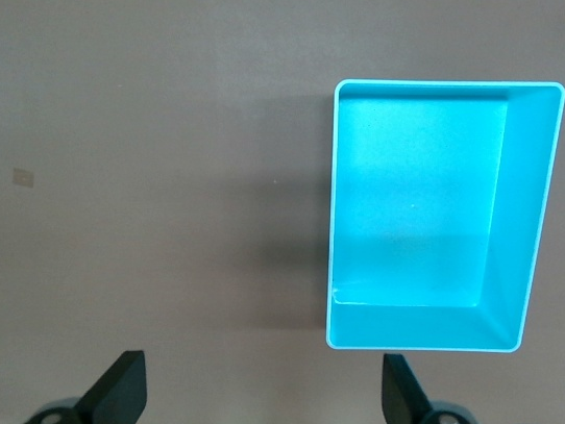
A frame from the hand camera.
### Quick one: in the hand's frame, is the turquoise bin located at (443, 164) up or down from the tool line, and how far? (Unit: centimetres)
Move 8.7 cm up.

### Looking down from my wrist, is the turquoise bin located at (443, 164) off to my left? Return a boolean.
False

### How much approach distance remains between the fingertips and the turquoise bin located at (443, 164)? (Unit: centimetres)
It's 38.3 cm.

